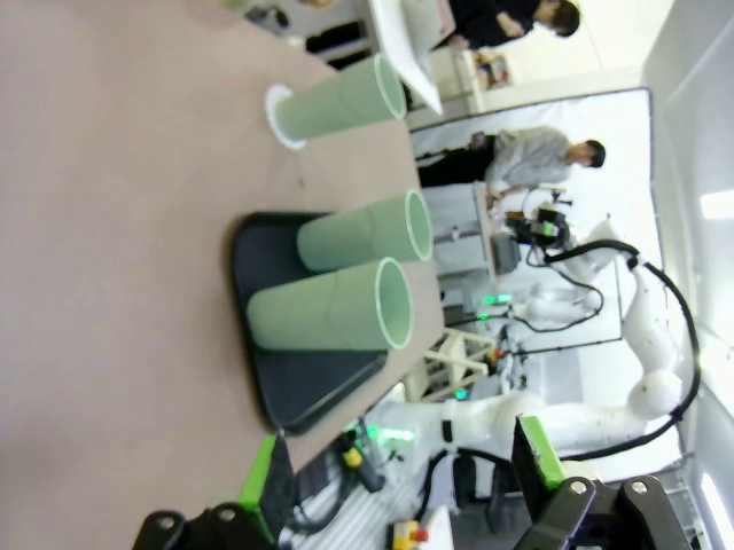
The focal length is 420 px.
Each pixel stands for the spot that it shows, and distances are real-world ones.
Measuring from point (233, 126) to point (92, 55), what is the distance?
0.650ft

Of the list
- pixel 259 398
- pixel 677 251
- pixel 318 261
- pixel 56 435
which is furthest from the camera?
pixel 677 251

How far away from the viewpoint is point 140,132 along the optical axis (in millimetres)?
328

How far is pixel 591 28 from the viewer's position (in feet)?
10.42

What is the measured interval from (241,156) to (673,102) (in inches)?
172.61

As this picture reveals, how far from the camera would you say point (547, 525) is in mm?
79

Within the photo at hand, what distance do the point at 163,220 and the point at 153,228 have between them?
0.01 m

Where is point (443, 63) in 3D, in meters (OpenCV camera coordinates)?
(0.657, -1.926, 3.296)

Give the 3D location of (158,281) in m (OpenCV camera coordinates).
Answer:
(-0.185, -0.001, 0.338)

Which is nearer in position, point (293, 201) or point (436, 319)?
point (293, 201)

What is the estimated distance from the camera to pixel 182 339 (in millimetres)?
354

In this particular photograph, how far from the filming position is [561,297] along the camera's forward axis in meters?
2.37

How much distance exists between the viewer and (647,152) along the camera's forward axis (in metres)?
2.78

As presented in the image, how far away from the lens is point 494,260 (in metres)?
2.20

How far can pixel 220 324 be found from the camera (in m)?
0.40

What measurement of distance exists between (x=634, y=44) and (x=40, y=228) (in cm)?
468.7

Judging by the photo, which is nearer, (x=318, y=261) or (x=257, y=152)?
(x=257, y=152)

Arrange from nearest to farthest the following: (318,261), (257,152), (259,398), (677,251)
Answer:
(259,398), (257,152), (318,261), (677,251)

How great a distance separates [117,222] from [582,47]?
14.556 ft

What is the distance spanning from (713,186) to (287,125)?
3867 millimetres

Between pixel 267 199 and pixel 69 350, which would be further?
pixel 267 199

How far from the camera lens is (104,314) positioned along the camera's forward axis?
28.4 cm

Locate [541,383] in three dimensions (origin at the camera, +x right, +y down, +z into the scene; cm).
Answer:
(121.5, 70.7, 270.8)
